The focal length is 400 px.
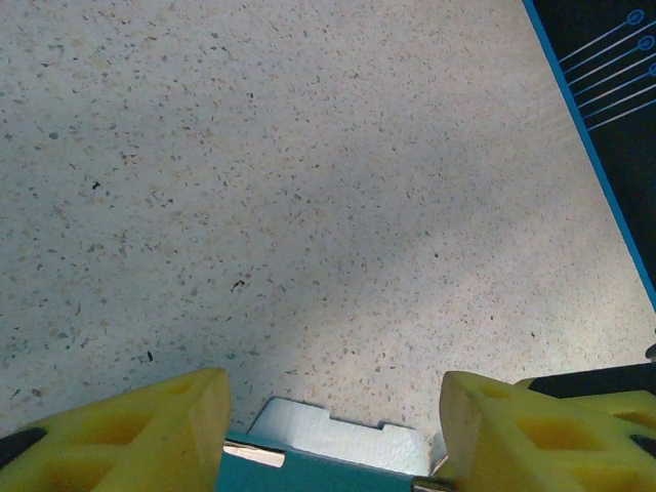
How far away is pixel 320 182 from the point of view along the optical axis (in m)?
0.25

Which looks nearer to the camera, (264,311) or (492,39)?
(264,311)

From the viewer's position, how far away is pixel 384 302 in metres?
0.26

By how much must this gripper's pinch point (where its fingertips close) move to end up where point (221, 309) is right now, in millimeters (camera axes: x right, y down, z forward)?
(-53, -3, 101)

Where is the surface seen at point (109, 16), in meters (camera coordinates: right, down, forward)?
(-0.109, -0.114, 0.197)

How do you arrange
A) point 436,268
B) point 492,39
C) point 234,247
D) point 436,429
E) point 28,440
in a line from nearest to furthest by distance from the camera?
point 28,440, point 234,247, point 436,429, point 436,268, point 492,39

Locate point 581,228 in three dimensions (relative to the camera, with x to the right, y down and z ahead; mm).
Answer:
(301, -21, 469)

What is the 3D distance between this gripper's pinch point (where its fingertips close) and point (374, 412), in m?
0.15

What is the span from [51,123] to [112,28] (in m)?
0.06

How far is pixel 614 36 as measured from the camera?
0.54 m

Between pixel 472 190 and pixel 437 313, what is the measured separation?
0.13 m

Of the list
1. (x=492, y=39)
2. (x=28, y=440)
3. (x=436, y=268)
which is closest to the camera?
(x=28, y=440)

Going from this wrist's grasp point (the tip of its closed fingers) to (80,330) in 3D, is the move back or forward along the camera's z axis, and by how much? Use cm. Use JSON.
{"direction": "forward", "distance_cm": 6.5}

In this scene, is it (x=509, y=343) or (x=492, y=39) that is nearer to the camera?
(x=509, y=343)

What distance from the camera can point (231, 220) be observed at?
0.684ft

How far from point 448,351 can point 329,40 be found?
0.24 m

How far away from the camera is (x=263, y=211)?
0.22 m

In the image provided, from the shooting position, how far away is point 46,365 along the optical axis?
0.15m

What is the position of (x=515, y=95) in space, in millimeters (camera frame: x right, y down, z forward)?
(214, -171, 453)

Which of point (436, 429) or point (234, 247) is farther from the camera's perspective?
point (436, 429)

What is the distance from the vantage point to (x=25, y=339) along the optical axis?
5.80 inches

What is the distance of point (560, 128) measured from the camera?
50.9 centimetres

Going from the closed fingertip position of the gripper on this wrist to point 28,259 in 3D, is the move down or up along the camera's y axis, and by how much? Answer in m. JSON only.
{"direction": "up", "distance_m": 0.029}

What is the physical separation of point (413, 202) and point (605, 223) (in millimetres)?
369

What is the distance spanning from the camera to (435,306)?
0.28 meters

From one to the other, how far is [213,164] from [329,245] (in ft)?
0.27

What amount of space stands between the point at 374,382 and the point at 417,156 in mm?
177
